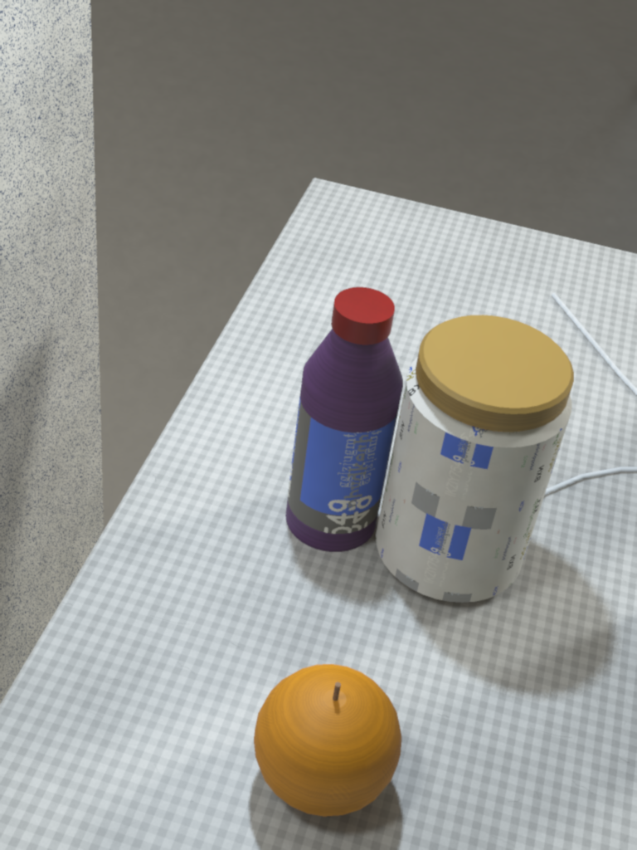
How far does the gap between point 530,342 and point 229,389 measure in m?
0.23

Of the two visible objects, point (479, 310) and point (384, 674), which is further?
point (479, 310)

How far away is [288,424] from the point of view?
2.396 feet

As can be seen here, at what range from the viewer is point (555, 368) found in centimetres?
57.1

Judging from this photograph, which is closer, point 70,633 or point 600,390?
point 70,633

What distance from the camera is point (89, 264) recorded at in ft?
3.52

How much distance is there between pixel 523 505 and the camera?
0.59 meters

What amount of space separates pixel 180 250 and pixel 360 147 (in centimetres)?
63.3

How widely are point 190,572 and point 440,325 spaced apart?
0.19 metres

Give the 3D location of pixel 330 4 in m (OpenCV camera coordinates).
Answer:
(0.035, -1.221, 3.430)

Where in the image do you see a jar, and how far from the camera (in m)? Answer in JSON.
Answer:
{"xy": [473, 456], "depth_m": 0.560}

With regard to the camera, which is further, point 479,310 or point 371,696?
point 479,310

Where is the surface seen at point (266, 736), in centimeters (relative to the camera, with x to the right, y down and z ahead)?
(-2.2, 13.5, 51.0)

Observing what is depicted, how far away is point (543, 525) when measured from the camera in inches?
27.05

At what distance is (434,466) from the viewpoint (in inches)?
22.66

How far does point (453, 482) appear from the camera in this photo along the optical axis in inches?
22.62

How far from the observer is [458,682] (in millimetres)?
597

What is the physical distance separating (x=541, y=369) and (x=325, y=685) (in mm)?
183
